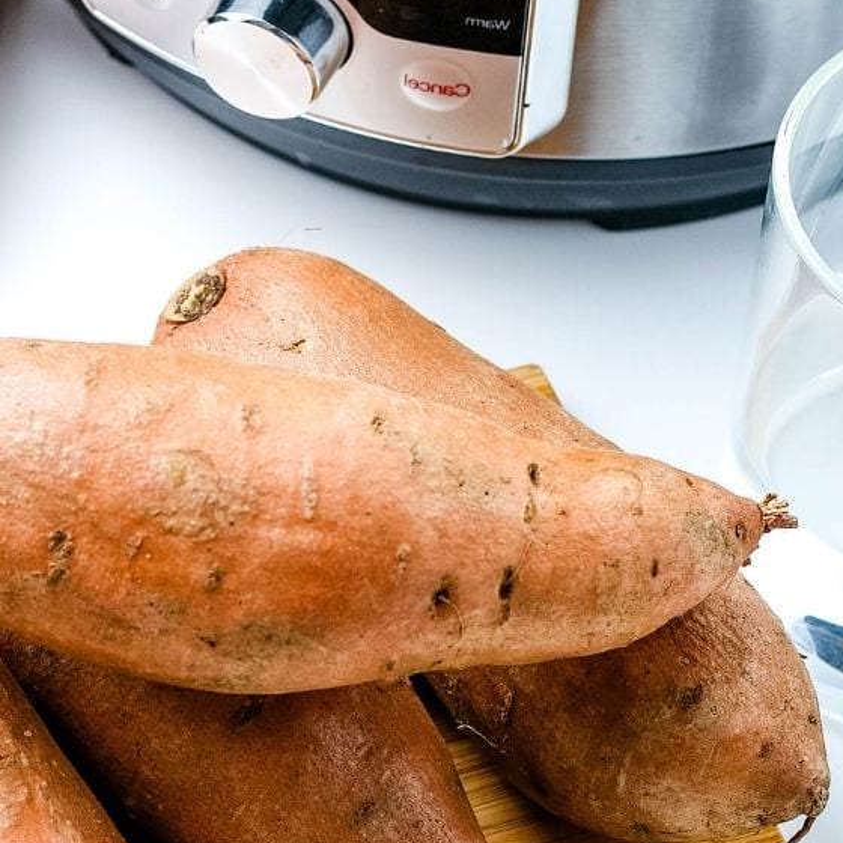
The object referred to as the sweet potato @ (562, 715) is roughly 0.181 metres long.
The real width of the sweet potato @ (562, 715) is roughly 0.069 metres.
The range from the camera to the silver control knob is 0.706 metres.
The distance between the lens and the sweet potato @ (562, 715) is 0.639 metres.
